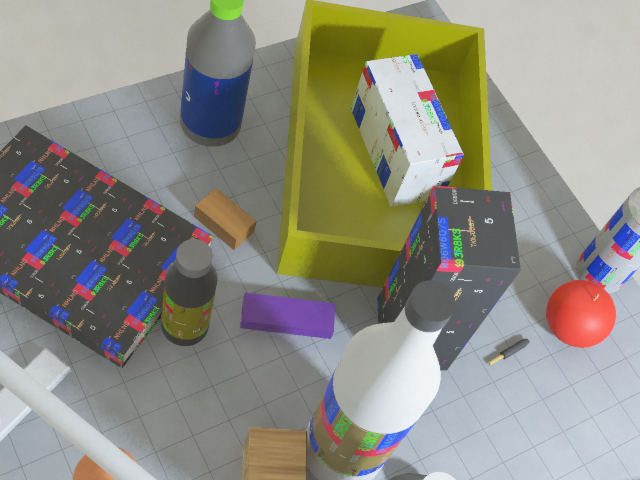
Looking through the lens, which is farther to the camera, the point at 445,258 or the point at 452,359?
the point at 452,359

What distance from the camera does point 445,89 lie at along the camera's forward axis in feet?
3.72

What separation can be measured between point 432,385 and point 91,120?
0.50 m

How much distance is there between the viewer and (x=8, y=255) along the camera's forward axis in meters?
0.91

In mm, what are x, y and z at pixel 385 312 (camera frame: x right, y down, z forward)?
(63, 69, 942)

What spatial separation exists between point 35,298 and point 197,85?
10.07 inches

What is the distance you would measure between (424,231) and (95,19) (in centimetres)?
158.7

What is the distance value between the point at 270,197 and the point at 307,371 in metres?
0.20

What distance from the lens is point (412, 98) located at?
1.01m

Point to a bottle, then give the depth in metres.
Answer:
(379,389), 0.709 metres

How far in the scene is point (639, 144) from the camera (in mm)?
2315

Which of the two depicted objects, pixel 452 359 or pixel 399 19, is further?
pixel 399 19

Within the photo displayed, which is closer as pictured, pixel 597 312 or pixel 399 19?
pixel 597 312

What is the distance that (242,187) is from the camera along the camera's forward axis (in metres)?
1.02

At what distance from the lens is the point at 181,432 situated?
2.887 ft

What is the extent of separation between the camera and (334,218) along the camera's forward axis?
101.9 centimetres

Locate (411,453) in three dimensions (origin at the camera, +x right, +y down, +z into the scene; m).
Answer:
(0.084, 0.196, 0.908)

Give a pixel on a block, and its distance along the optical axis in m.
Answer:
(225, 218), 0.974 m

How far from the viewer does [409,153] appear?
0.97m
